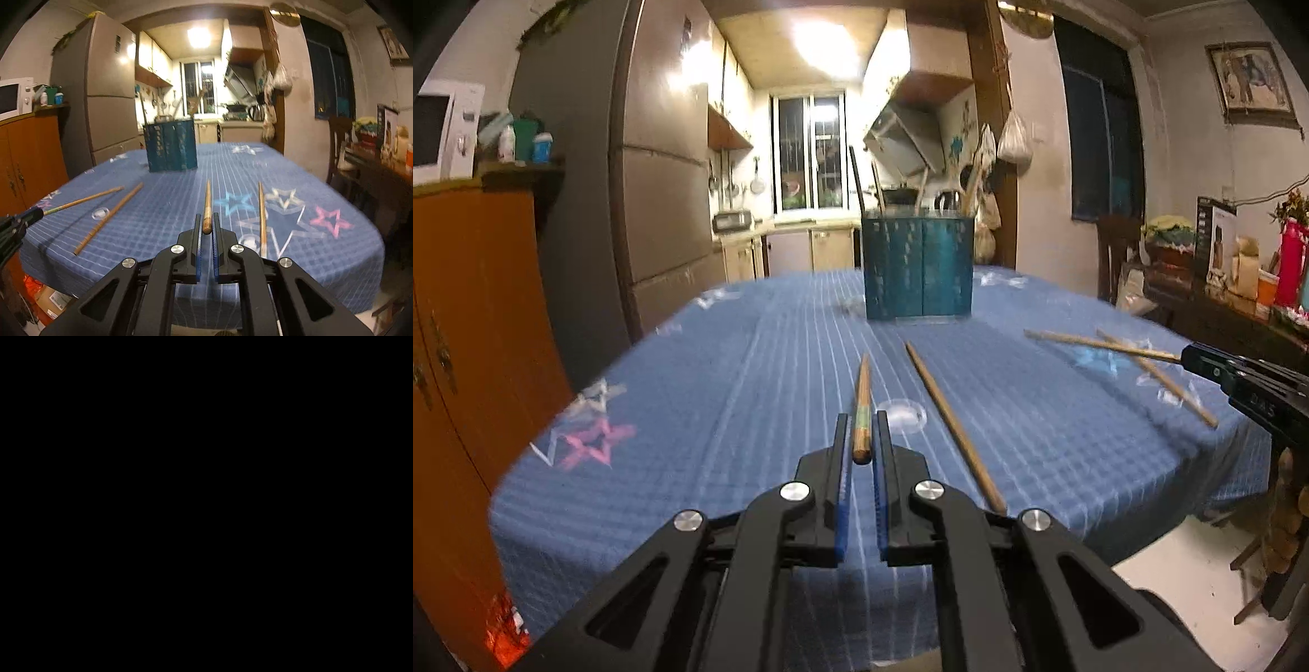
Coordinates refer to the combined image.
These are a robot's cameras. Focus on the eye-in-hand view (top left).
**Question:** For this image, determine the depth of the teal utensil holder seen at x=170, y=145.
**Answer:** 402 millimeters

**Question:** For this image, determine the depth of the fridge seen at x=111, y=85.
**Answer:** 829 millimeters

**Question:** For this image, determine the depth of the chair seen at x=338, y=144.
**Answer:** 1210 millimeters

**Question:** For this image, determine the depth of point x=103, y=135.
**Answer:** 848 millimeters

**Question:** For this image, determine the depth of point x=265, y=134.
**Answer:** 1433 millimeters

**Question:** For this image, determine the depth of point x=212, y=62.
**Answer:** 2954 millimeters

